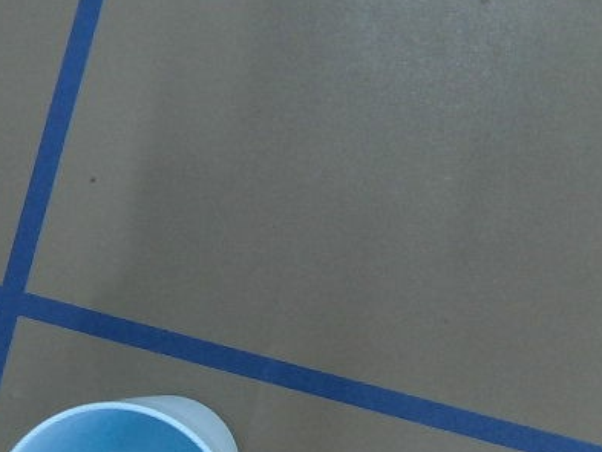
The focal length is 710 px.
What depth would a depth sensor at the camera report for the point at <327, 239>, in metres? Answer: About 0.285 m
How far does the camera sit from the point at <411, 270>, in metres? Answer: About 0.283 m
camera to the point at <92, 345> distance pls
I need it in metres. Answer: About 0.283 m
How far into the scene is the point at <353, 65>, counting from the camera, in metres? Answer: About 0.290 m
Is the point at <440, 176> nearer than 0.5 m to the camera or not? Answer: Yep
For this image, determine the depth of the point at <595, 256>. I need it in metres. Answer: About 0.282 m
